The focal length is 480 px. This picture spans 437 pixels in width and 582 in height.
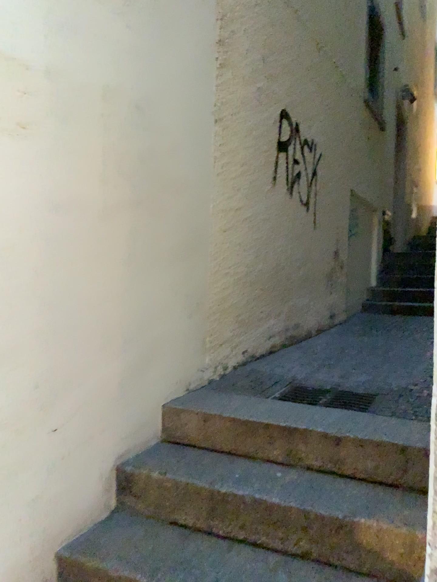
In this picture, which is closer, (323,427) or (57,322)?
(57,322)

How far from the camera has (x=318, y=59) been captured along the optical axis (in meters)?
4.36

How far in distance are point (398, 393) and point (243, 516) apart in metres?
1.25

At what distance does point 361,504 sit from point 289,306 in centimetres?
228

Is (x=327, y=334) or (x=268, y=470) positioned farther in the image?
(x=327, y=334)

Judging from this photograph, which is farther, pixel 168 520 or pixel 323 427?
pixel 323 427

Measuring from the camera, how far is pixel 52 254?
173cm

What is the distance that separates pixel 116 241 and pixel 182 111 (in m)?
0.85

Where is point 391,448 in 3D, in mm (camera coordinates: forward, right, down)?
(1847, 663, 623)

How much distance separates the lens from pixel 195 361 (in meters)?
2.68

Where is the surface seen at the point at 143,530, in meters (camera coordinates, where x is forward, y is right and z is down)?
(1.89, -0.29, 0.96)

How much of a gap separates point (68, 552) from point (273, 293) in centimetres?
227

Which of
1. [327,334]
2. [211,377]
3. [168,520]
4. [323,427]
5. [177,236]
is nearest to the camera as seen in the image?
[168,520]

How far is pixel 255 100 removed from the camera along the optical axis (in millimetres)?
3201

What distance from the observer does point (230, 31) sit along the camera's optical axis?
9.44 feet

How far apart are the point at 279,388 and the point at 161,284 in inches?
37.6

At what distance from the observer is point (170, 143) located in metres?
2.38

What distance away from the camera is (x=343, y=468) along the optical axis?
1903 mm

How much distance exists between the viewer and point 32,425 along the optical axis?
5.47 ft

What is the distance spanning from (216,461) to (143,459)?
1.05 feet

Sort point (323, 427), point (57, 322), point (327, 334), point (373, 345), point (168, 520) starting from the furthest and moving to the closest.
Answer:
point (327, 334), point (373, 345), point (323, 427), point (168, 520), point (57, 322)

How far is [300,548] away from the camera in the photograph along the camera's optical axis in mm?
1657

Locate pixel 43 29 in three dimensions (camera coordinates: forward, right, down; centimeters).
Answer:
(166, -60, -88)
